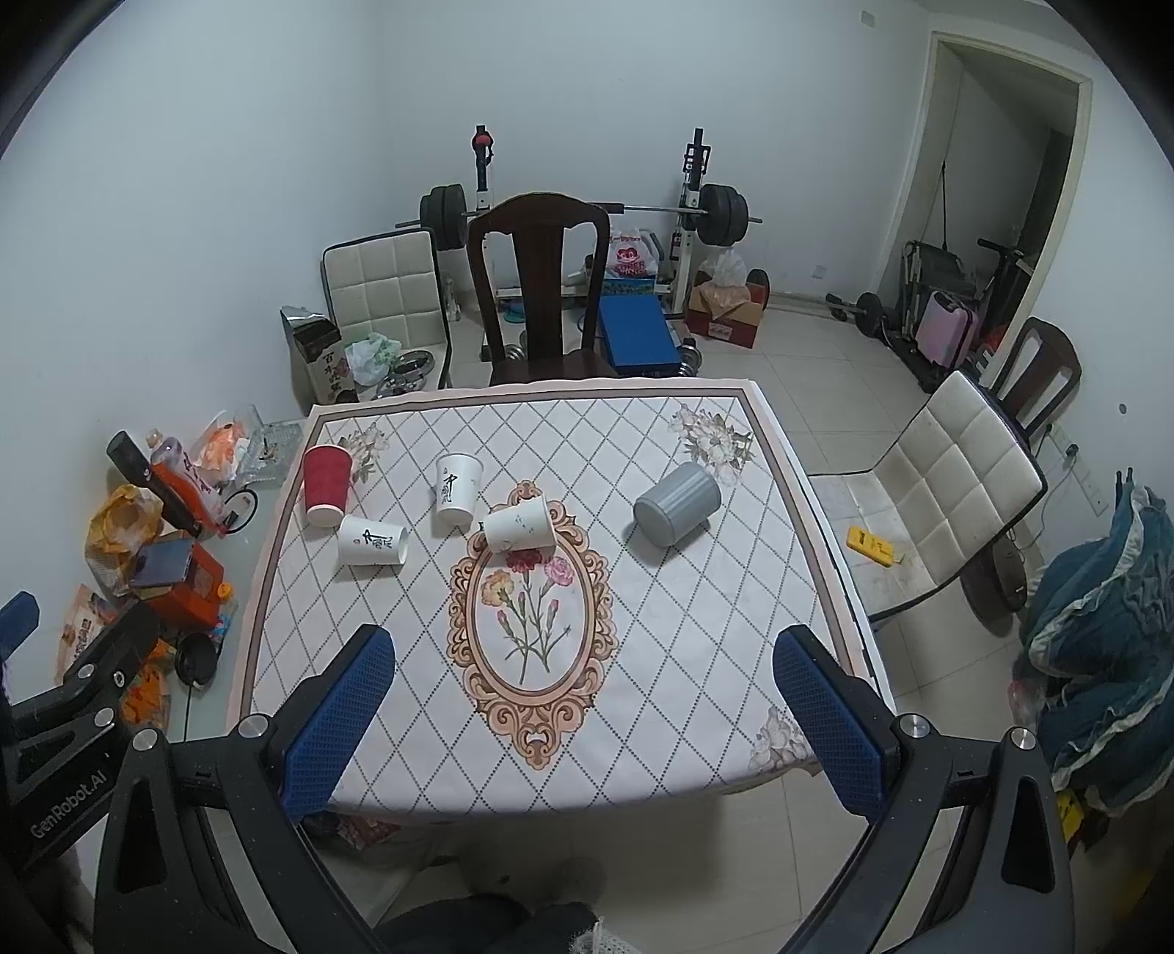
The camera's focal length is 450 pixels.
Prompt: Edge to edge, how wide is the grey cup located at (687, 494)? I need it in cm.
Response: 7.9 centimetres

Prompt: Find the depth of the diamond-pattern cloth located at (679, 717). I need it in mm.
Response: 488 millimetres

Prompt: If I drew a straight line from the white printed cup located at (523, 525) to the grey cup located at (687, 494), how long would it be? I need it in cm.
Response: 22.0 centimetres

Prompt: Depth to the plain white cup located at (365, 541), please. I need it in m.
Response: 0.562 metres

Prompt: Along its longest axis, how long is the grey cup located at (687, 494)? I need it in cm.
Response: 12.2 centimetres

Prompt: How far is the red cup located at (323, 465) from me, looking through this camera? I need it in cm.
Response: 62.7 centimetres

